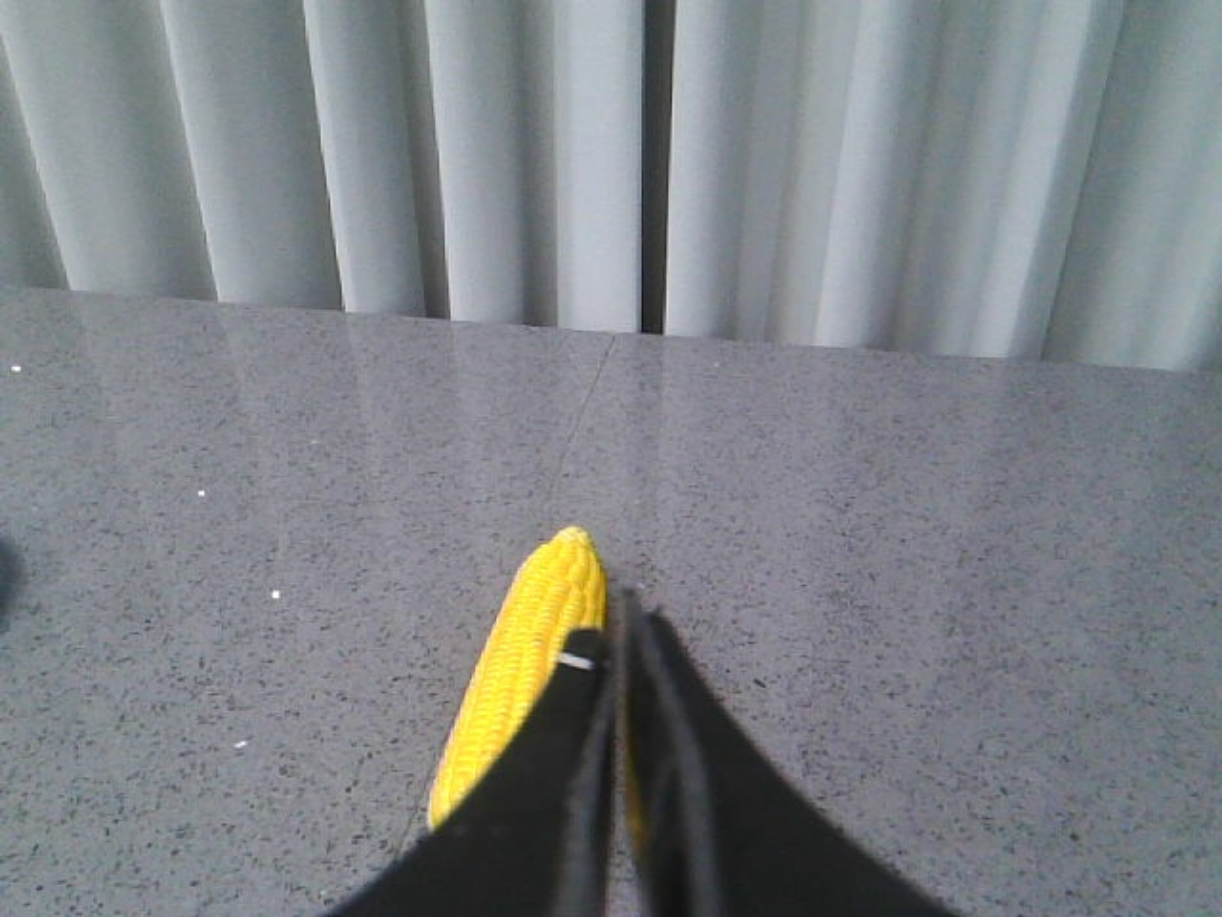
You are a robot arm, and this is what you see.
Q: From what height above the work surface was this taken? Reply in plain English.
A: The camera is at 11.5 inches.
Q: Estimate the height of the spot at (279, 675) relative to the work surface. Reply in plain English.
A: It's 0.0 inches up.
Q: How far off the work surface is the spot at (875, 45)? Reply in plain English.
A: Its height is 8.1 inches.
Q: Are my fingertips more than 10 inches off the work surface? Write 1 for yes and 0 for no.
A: 0
